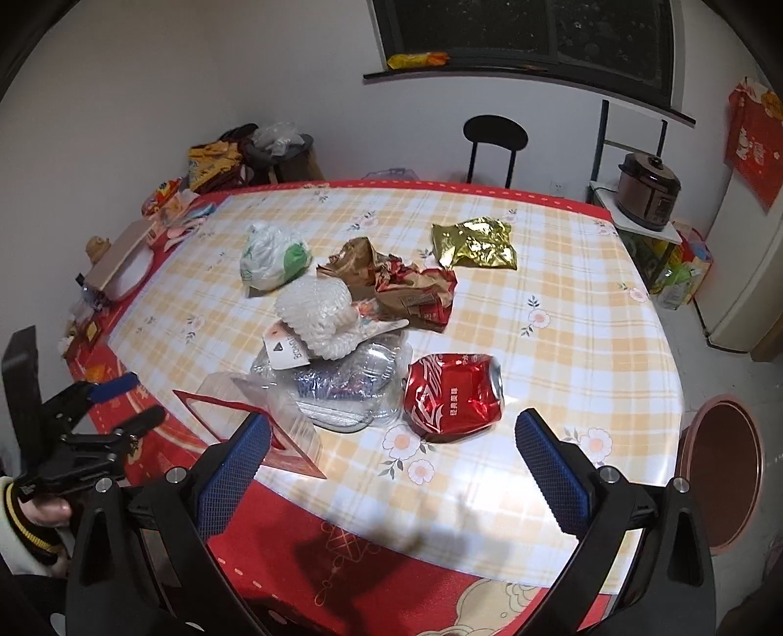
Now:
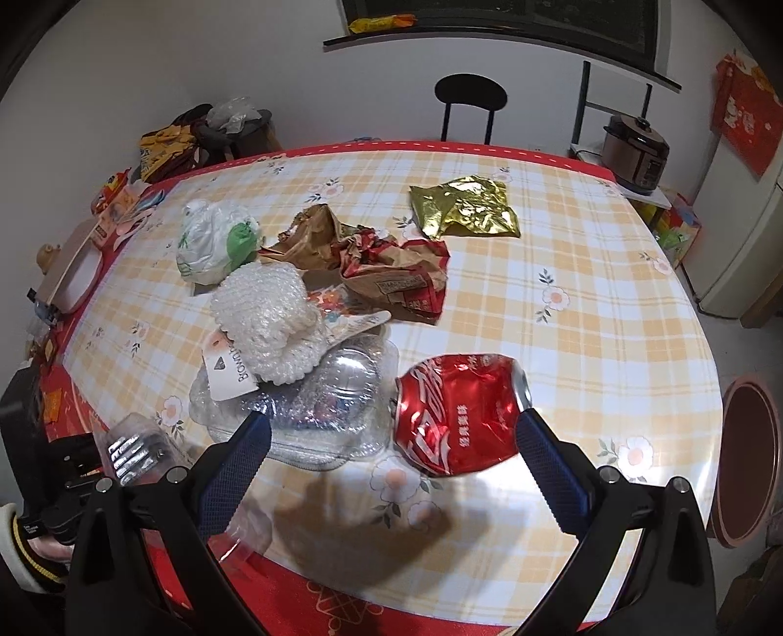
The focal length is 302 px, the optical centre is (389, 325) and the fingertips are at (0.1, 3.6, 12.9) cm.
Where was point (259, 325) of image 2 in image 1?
[319, 316]
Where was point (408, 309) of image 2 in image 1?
[422, 319]
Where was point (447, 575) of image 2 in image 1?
[433, 524]
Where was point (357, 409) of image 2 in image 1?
[379, 384]
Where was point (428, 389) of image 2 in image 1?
[430, 373]
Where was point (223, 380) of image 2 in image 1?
[281, 357]
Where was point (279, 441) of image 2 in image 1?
[319, 405]
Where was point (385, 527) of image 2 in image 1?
[390, 478]
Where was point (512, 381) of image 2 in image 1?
[489, 371]
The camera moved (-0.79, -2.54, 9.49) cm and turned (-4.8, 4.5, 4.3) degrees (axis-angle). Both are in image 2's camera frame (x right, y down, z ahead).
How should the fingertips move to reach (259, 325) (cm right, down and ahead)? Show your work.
Match in image 1: (319, 316)
Lens distortion: too large to triangulate
Estimated depth ≈ 17.7 cm
Right of the camera ≈ -8.2 cm
Down from the camera ≈ 0.0 cm
From the fingertips = (right, down, depth) - fingertips = (-8.2, 0.0, 17.7) - (0.1, 3.6, 12.9) = (-8.3, -3.6, 4.8) cm
Between the fingers? no
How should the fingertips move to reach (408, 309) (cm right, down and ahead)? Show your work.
Match in image 1: (422, 319)
Lens distortion: small
With the camera's turn undone = (422, 319) rotated by (4.8, -4.5, -4.3) degrees = (397, 292)
Parallax in y = 292 - 309 = -17 px
Pixels from centre = 292 - 325 = -33 px
Depth = (focal length · move down - pixels from centre · move ahead) / parallax = (302 · (-2.54) - (-33) · 9.49) / (-17) = (-767.08 - (-313.17)) / (-17) = -453.91 / (-17) = 26.7 cm
Right of the camera = (x - centre x) · depth / focal length = (408 - 389) · 26.7 / 302 = 1.7 cm
Down from the camera = (y - centre y) · depth / focal length = (309 - 325) · 26.7 / 302 = -1.4 cm
From the fingertips = (right, down, depth) - fingertips = (1.7, -1.4, 26.7) - (0.1, 3.6, 12.9) = (1.6, -5.0, 13.8) cm
Between the fingers? no
